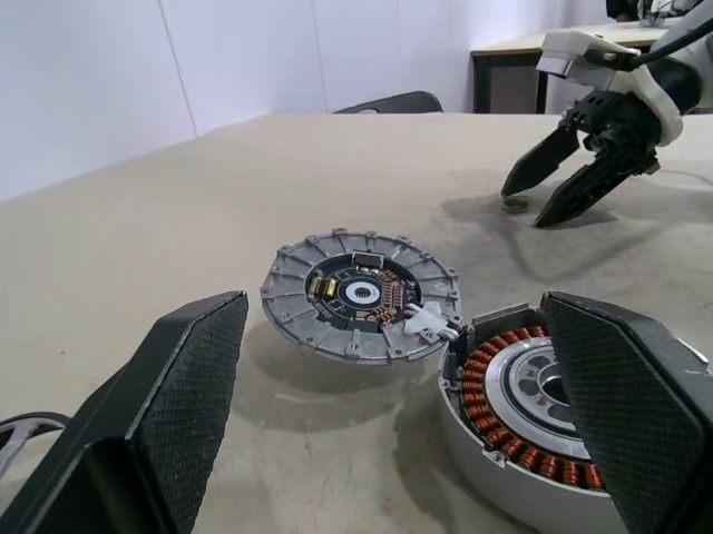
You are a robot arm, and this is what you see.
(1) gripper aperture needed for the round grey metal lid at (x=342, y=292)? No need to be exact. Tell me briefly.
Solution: Looks like 8 centimeters.
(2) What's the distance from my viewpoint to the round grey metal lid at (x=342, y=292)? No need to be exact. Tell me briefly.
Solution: The round grey metal lid at (x=342, y=292) sits about 19 centimeters away.
